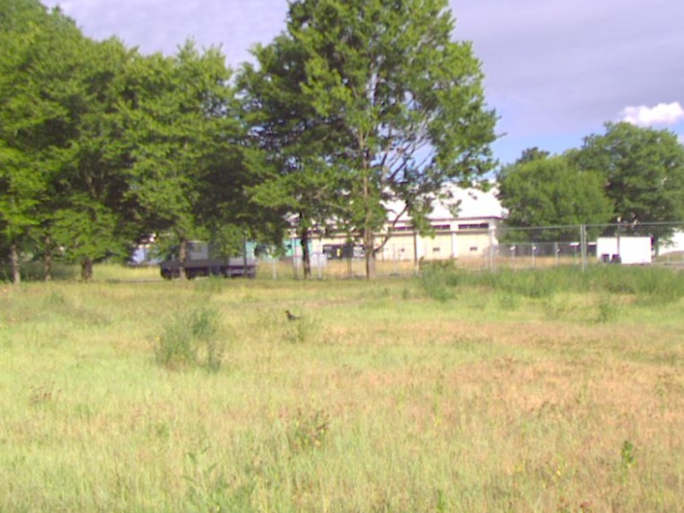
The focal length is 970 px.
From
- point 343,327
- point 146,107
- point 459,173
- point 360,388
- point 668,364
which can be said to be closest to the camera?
point 360,388

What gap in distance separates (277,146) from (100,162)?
42.3 feet

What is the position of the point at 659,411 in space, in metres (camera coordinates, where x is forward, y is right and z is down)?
(8.59, 2.79, 1.33)

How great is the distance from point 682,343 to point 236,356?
626 cm

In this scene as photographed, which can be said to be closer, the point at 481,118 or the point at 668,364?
the point at 668,364

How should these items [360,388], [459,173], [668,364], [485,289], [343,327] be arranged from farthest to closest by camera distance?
[459,173]
[485,289]
[343,327]
[668,364]
[360,388]

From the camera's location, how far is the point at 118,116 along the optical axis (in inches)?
1662

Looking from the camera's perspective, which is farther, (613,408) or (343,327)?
(343,327)

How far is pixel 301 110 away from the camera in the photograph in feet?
113

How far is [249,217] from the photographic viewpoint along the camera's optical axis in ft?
112

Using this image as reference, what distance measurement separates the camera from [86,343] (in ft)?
52.4

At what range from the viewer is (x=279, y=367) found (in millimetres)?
12787

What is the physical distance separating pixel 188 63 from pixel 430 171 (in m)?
13.1

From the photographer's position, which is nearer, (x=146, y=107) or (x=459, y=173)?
(x=459, y=173)

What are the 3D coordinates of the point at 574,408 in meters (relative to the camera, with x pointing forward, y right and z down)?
(8.67, 2.06, 1.31)

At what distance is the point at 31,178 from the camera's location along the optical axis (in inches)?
1541

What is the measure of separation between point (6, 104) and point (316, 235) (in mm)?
14879

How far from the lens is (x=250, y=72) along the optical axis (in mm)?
34372

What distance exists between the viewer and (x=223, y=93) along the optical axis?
3932cm

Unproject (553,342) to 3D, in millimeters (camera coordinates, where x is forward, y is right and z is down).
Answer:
(14305, 3104, 1223)

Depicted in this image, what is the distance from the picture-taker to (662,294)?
20.3 m

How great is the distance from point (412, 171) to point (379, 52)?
14.5 feet

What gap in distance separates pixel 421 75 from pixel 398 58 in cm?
92
